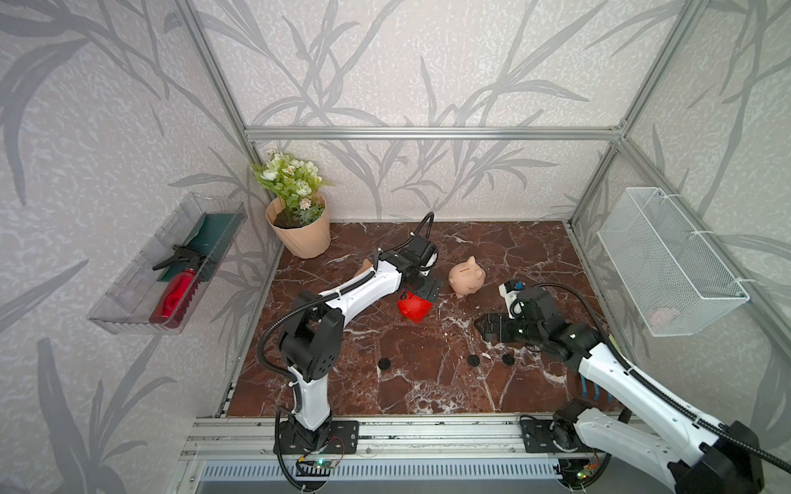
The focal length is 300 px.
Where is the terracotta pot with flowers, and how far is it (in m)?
(300, 215), 1.011 m
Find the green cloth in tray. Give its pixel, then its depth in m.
(211, 236), 0.758 m
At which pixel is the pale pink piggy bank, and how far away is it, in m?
(465, 278), 0.958 m
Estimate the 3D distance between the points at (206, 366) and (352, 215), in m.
0.70
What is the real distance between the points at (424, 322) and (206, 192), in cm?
72.3
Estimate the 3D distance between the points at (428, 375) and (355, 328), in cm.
26.2
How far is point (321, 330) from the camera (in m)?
0.48
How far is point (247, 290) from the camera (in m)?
1.02
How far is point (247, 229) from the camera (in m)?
1.02
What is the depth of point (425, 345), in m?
0.90
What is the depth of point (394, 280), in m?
0.63
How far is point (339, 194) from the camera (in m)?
1.17
